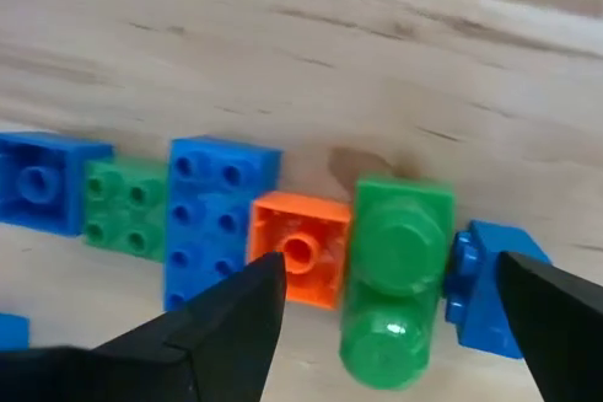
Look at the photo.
The glossy green studded brick lies at roughly 11.7 cm from the camera.
The horizontal and vertical correction to target the glossy green studded brick is 0.1 cm to the right and 0.7 cm down.
